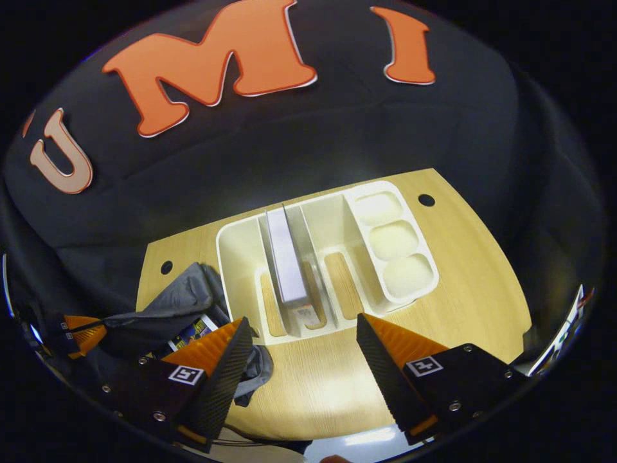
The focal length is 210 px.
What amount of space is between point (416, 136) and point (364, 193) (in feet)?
1.066

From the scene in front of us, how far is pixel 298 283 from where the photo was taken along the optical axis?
0.749ft

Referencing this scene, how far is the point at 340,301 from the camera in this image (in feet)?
1.436

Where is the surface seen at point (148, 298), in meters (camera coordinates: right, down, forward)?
(-0.542, 0.256, 0.512)

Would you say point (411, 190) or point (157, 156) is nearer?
point (157, 156)

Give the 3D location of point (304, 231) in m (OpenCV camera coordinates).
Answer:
(-0.007, 0.001, 0.421)

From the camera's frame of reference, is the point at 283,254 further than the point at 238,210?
No

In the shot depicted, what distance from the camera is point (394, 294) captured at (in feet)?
0.961

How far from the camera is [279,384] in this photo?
13.63 inches

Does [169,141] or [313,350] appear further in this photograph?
[313,350]

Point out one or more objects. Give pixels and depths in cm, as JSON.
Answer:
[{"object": "bag", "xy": [171, 299], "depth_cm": 44.8}, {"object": "upright book", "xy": [287, 257], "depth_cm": 25.5}, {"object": "table", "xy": [461, 276], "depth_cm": 41.4}, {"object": "bookshelf", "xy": [241, 257], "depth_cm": 44.2}]

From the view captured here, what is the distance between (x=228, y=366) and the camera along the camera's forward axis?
0.269 feet

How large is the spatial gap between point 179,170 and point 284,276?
385 millimetres

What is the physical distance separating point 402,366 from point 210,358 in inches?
3.83

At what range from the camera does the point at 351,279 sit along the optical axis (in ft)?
1.521

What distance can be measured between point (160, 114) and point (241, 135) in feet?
0.589

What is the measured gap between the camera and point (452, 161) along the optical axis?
606 mm

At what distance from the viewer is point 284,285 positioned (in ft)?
0.753
